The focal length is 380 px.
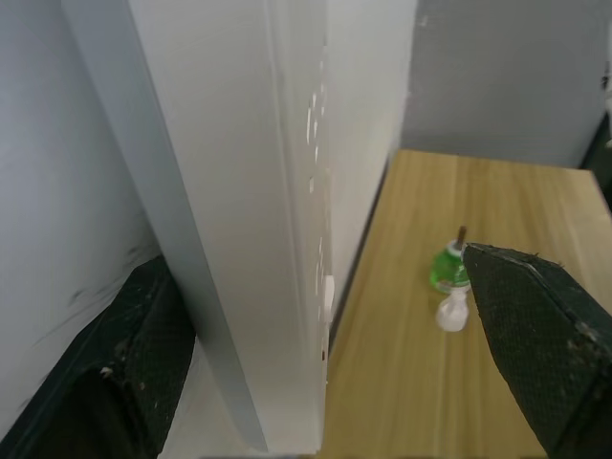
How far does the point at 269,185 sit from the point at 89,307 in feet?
0.175

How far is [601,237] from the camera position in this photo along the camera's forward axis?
44.7 cm

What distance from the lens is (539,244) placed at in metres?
0.445

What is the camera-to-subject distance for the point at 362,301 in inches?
15.68

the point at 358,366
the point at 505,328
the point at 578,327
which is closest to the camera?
the point at 578,327

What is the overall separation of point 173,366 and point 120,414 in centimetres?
1.3

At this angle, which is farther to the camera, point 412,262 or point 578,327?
point 412,262

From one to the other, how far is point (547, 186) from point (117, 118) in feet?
2.005

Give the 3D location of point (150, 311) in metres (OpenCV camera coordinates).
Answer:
(-0.026, 0.014, 0.065)

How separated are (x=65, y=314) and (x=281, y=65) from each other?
0.219 feet

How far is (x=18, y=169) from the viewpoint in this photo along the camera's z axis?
0.211 ft

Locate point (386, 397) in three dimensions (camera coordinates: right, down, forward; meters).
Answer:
(0.070, 0.141, 0.316)

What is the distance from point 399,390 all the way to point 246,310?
0.945 feet

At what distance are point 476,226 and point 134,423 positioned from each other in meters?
0.486

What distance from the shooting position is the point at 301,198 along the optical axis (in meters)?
0.066

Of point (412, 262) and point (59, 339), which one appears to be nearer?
point (59, 339)

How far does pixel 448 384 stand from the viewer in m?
0.319

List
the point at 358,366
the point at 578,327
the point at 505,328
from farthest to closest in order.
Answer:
1. the point at 358,366
2. the point at 505,328
3. the point at 578,327

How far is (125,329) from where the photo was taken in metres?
0.062

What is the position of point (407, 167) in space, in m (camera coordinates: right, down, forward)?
(0.166, -0.098, 0.598)

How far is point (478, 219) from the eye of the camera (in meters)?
0.489

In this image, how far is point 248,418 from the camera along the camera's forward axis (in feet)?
0.327
